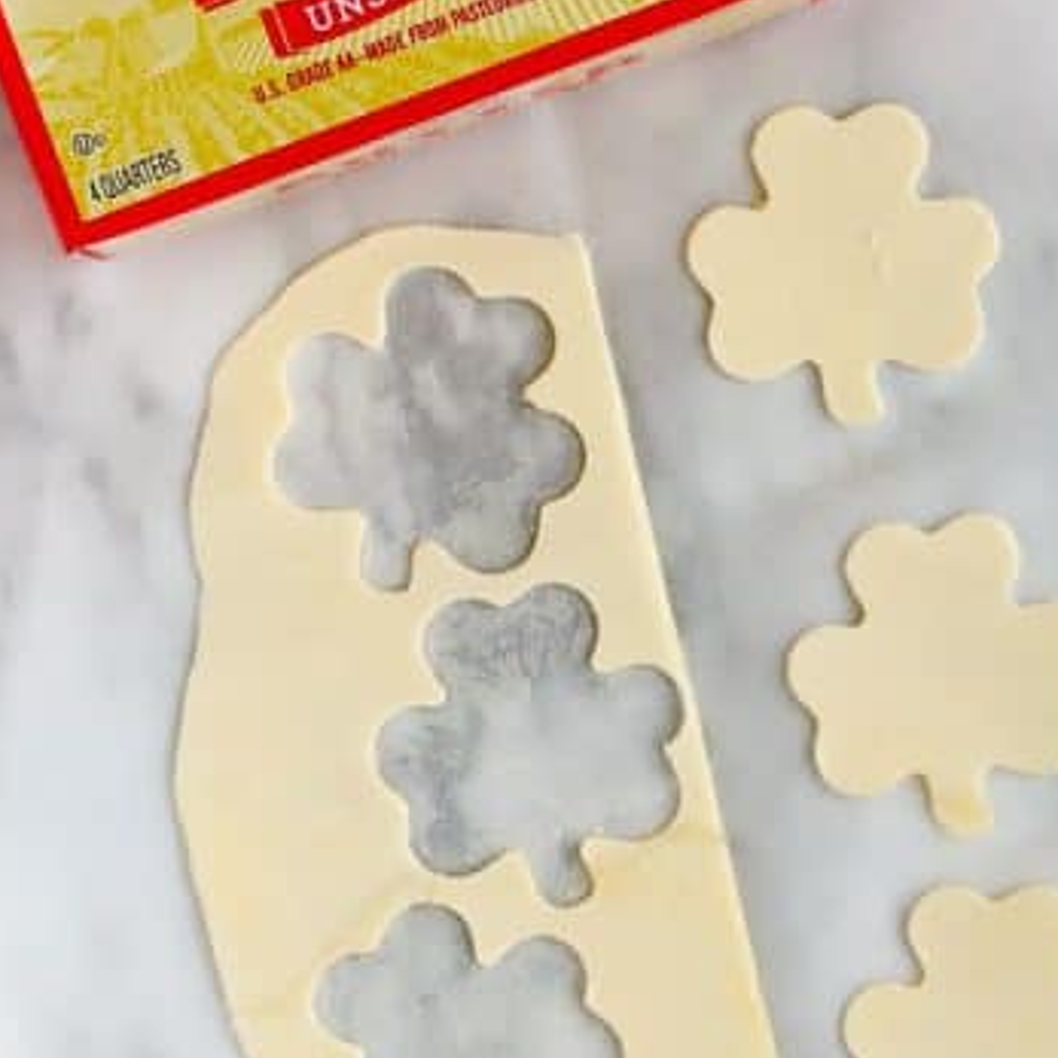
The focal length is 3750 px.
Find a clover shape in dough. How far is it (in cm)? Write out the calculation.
Location: (843, 260)
Endpoints: (830, 413), (876, 108)
Apparent span = sqrt((876 - 830)**2 + (413 - 108)**2) = 308 px
Real span ~ 6.3 cm
Distance from the camera = focal length * real span / apparent span = 3750 * 6.3 / 308 = 76.7 cm
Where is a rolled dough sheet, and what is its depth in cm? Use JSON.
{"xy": [361, 870], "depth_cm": 77.1}
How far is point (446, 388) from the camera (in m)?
0.78
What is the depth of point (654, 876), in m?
0.77
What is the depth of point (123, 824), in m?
0.78
